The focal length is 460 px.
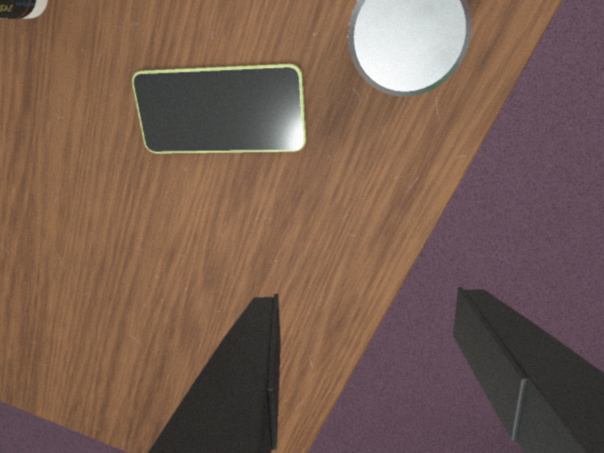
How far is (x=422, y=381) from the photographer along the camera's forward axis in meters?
1.342

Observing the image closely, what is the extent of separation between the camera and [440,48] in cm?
28.1

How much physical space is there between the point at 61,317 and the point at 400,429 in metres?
1.169

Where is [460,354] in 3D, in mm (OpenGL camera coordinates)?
(437, -354, -1282)

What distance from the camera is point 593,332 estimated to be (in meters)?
1.189

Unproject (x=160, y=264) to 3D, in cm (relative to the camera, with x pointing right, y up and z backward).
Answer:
(-15.7, -4.3, -51.6)

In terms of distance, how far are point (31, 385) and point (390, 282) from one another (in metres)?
0.514

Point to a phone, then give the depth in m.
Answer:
(222, 109), 0.423 m

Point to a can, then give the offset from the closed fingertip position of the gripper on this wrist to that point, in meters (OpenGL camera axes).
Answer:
(409, 42), offset (0.049, 0.134, -0.165)

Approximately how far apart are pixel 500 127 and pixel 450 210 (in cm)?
21.8

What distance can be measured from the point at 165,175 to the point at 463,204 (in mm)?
822

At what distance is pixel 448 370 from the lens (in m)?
1.310

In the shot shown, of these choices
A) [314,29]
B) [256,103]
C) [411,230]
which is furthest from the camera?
[411,230]

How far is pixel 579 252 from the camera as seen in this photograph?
1.106m

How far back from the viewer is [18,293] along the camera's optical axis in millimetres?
569

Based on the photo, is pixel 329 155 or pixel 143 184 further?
pixel 143 184

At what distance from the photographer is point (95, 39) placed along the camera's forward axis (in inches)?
16.66

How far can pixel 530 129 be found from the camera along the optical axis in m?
1.010

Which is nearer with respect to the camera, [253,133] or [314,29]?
[314,29]
